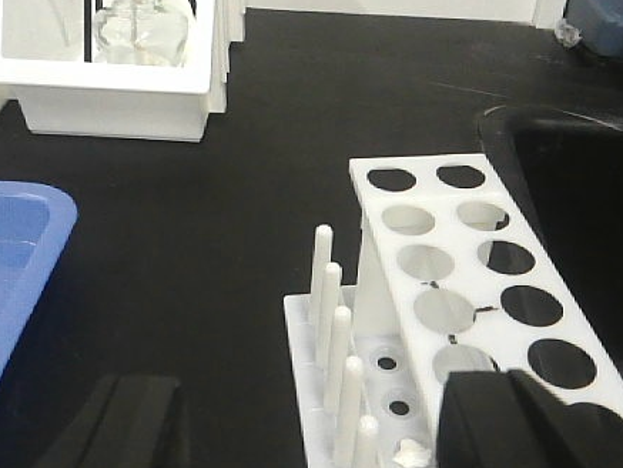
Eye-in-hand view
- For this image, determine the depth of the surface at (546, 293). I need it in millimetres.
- approx. 274 millimetres
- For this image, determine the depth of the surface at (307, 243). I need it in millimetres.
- approx. 440 millimetres
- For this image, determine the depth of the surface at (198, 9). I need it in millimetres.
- approx. 479 millimetres
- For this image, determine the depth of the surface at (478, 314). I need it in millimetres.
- approx. 262 millimetres
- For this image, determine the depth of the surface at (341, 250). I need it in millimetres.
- approx. 436 millimetres
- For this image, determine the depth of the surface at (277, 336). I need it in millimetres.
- approx. 379 millimetres
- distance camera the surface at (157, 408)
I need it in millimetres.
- approx. 101 millimetres
